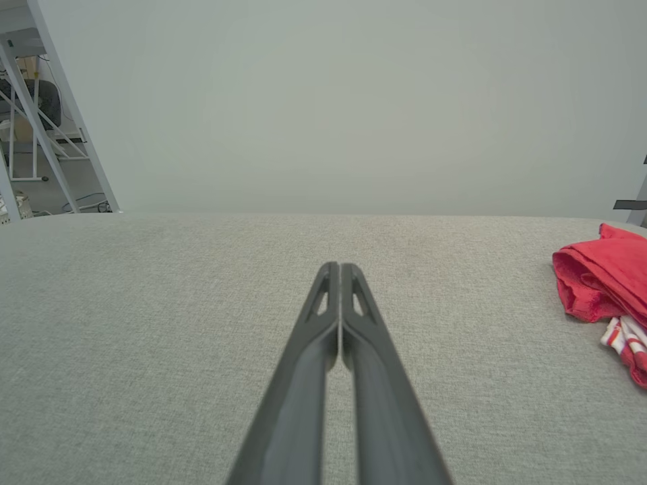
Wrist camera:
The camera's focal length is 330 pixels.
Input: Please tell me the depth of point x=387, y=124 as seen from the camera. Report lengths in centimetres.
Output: 62.1 centimetres
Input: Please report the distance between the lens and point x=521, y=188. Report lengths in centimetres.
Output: 63.3 centimetres
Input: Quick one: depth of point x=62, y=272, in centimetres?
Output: 38.7 centimetres
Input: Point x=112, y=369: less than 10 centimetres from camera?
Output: no
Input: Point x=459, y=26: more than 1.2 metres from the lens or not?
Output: no
